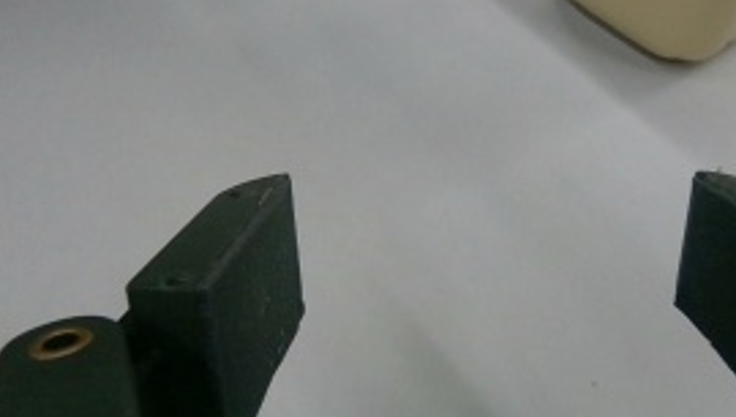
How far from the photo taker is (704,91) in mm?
232

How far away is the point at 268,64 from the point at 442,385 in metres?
0.142

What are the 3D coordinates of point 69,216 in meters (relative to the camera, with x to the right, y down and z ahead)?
(-0.088, 0.003, 0.190)

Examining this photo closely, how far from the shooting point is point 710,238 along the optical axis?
90 mm

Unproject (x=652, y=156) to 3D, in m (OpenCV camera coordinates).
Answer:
(0.106, -0.019, 0.208)

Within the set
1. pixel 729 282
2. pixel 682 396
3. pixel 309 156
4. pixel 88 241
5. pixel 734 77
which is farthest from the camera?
pixel 734 77

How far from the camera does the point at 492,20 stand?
0.257 m

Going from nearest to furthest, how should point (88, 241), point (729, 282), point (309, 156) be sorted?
point (729, 282) < point (88, 241) < point (309, 156)

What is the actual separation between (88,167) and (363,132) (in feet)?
0.292

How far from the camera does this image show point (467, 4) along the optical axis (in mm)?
264

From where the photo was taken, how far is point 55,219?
0.190m

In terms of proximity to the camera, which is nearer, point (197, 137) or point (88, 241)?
point (88, 241)

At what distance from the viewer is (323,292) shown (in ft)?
0.569

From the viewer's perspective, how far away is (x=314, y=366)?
15.9 cm

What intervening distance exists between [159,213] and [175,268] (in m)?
0.119

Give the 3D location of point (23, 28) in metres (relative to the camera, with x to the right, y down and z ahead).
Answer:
(-0.128, -0.068, 0.244)

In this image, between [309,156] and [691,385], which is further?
[309,156]

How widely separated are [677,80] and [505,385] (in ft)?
0.523

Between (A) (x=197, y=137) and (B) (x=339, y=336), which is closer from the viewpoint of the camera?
(B) (x=339, y=336)

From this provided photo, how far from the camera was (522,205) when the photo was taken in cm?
19.3

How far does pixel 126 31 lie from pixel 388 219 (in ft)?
0.441

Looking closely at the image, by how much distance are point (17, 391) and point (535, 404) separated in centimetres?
12.2

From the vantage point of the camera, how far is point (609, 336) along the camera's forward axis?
0.536ft
